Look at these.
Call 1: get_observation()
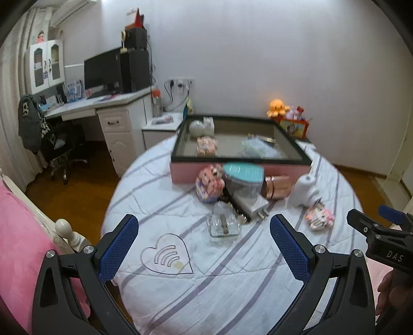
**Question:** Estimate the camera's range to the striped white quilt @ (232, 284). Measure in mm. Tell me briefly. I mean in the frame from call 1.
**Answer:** Close to 150 millimeters.

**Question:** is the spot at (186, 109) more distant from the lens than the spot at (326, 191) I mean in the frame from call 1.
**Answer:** yes

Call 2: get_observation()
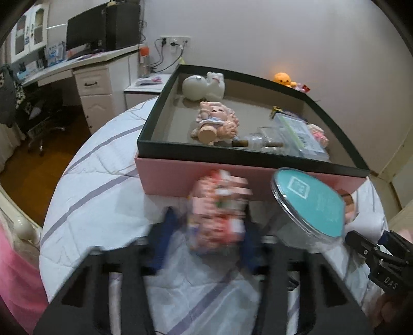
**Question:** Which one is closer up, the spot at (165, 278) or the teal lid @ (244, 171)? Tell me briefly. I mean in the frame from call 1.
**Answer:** The closer one is the spot at (165, 278).

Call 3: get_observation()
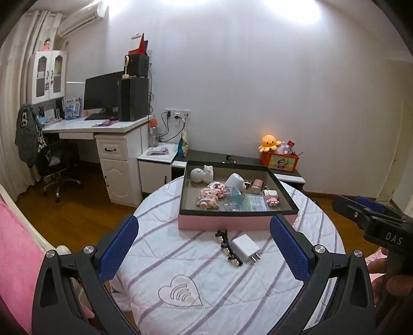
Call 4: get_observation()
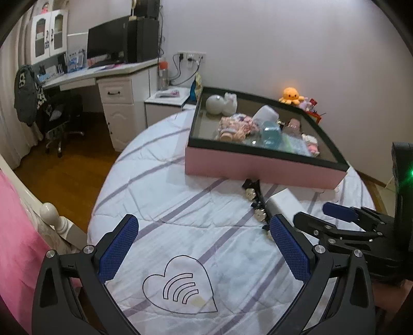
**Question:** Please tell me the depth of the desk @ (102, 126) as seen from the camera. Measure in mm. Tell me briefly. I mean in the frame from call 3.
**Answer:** Approximately 1017 millimeters.

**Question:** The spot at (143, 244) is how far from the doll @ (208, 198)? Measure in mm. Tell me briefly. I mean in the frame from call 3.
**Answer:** 182 millimeters or so.

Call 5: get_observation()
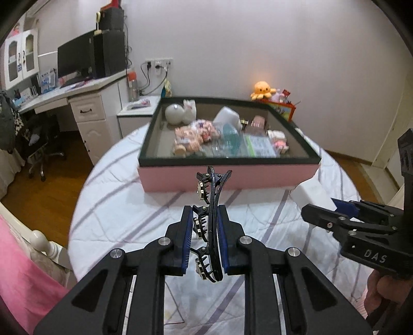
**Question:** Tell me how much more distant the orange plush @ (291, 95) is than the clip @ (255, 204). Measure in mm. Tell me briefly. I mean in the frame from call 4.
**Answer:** Depth difference is 814 millimeters.

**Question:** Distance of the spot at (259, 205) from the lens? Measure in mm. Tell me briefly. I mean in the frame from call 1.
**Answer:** It's roughly 232 millimeters from the lens.

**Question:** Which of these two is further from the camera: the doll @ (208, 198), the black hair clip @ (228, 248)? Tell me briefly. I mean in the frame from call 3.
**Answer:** The doll is the farther one.

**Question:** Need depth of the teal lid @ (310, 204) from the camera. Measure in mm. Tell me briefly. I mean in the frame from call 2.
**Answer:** Around 85 millimeters.

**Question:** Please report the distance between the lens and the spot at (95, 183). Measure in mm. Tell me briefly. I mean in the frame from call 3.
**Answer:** It's roughly 1524 millimeters from the lens.

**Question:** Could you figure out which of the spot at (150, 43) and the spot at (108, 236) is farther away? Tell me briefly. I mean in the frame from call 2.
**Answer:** That's the spot at (150, 43).

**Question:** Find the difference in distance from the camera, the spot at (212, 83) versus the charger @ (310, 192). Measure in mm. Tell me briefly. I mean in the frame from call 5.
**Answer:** It's 1068 millimeters farther away.

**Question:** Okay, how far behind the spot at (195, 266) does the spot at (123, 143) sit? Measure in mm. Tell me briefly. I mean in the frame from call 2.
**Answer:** I'd say 70 millimeters.

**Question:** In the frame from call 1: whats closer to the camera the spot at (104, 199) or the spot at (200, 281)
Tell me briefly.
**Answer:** The spot at (200, 281) is closer.

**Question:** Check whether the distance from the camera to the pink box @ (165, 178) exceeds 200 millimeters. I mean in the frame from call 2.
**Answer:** no

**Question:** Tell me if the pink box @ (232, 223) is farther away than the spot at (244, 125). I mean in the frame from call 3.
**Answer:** no

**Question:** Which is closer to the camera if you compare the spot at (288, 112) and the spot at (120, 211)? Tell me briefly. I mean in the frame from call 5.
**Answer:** the spot at (120, 211)

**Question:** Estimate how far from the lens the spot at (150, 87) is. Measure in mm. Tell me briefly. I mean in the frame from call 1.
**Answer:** Close to 1231 millimeters.

